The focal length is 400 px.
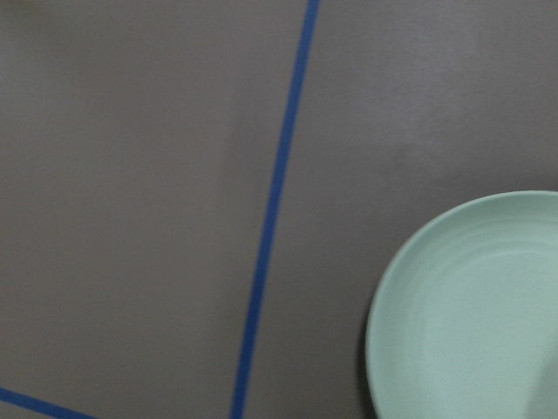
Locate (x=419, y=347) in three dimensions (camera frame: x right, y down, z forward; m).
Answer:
(0.098, 0.097, 0.280)

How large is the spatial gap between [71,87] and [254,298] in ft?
0.820

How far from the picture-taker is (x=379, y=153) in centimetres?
31.1

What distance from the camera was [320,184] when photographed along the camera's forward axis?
1.033ft

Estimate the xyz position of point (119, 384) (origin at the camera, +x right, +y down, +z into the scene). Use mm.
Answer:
(-127, 140, 319)

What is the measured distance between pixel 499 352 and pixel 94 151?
352 mm

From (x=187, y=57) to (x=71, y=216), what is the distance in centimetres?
16.9

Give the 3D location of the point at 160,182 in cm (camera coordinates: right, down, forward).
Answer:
(-9.9, -2.2, 33.6)

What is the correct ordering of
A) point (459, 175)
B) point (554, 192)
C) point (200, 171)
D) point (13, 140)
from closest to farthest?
1. point (554, 192)
2. point (459, 175)
3. point (200, 171)
4. point (13, 140)

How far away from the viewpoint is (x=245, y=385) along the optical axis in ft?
0.994

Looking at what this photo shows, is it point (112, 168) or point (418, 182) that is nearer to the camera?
point (418, 182)

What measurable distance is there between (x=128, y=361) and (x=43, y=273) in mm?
107

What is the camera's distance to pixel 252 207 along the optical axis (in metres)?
0.321

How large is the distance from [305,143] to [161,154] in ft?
0.399

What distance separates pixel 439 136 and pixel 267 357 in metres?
0.212

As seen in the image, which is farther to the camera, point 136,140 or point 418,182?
point 136,140

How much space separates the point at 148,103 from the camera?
1.139 feet

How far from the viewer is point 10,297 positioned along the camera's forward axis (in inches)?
13.57

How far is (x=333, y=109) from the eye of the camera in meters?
0.322

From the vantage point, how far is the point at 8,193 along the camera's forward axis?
1.174 feet

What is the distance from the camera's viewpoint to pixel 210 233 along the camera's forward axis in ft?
1.061

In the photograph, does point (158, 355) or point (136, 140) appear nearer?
point (158, 355)

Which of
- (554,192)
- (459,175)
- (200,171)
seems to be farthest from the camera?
(200,171)
